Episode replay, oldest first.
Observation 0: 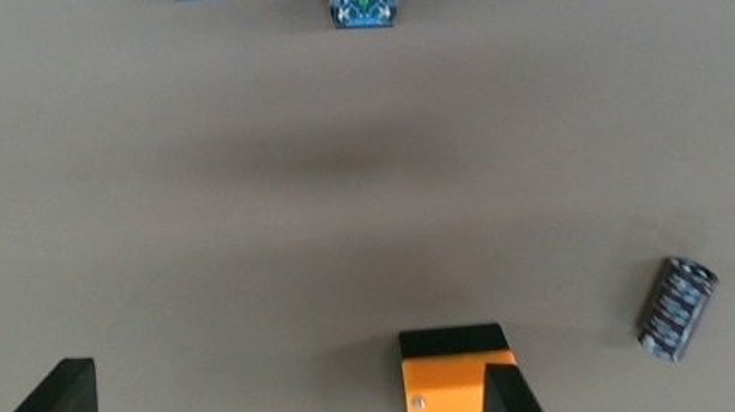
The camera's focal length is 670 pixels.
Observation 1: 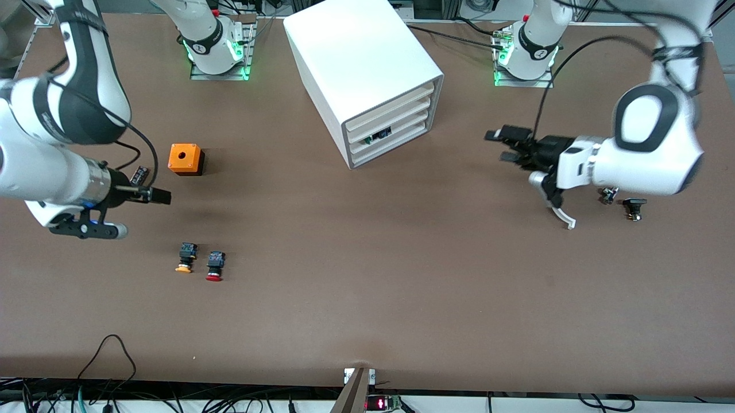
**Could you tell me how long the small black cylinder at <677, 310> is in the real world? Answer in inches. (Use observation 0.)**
approximately 2.6 inches

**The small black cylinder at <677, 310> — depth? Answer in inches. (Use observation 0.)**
approximately 16.7 inches

